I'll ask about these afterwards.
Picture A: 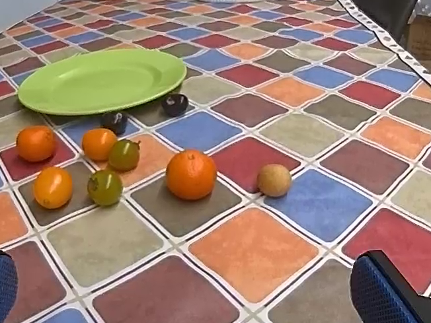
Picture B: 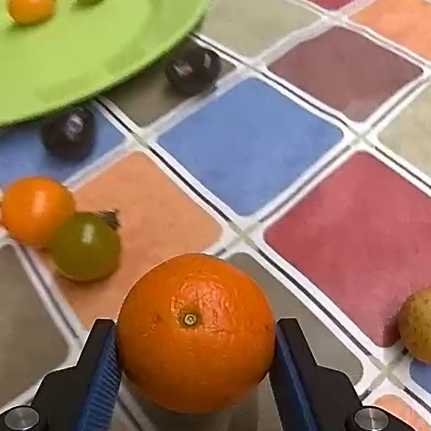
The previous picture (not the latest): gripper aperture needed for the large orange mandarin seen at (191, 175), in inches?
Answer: ~1.5 inches
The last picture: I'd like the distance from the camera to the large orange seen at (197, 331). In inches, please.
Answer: ~4.0 inches
